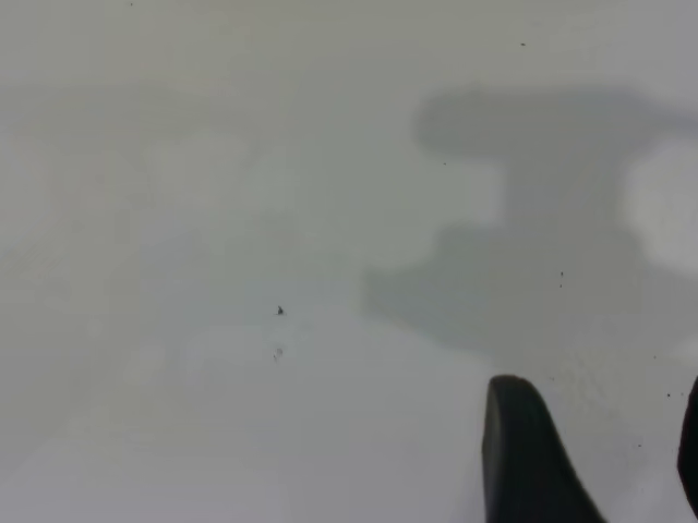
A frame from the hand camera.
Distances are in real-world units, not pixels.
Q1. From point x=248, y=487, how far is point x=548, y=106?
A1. 237 mm.

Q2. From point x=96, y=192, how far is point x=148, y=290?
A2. 57 mm.

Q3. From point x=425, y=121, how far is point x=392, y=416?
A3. 140 mm.

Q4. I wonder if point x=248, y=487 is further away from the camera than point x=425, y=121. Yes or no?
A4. Yes.

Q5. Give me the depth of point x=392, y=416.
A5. 322 mm.

